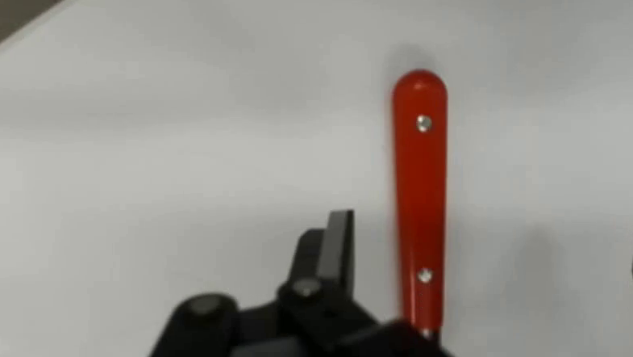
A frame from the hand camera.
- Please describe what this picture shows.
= The picture shows a smooth, rounded handle with two metal rivets lying on a pale surface, with part of a black gripper in front of its lower end.
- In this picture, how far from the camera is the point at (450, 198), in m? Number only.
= 0.19
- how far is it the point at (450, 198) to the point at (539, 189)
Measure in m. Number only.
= 0.03
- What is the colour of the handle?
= The handle is red.
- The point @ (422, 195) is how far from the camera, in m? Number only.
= 0.19
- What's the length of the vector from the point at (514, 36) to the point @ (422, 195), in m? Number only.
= 0.06
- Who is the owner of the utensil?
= The owner of the utensil cannot be determined from the photo.
